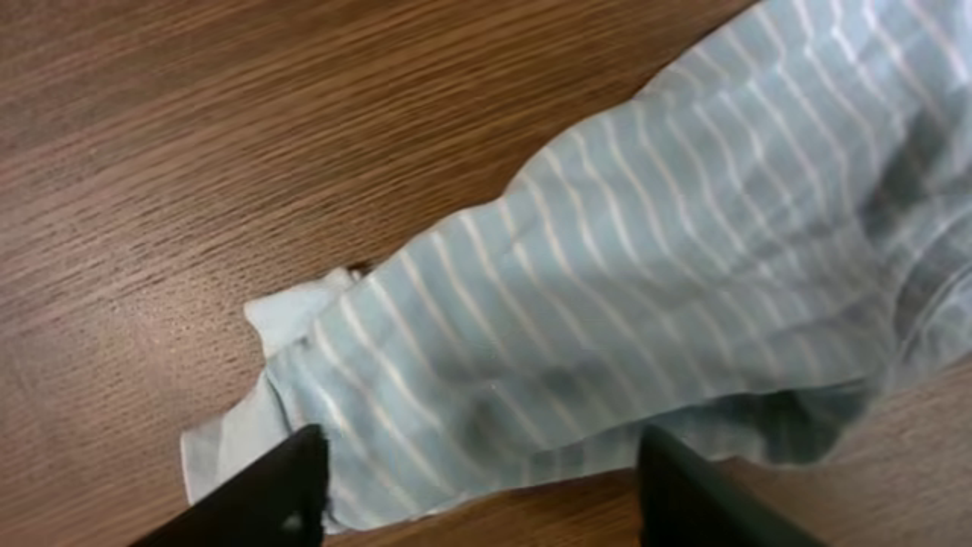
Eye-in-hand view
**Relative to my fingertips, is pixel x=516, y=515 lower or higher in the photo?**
lower

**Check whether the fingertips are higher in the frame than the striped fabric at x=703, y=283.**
no

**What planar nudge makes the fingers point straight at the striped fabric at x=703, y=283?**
right by 2.6in; up by 0.2in

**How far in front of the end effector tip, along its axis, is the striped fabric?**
approx. 2.4in

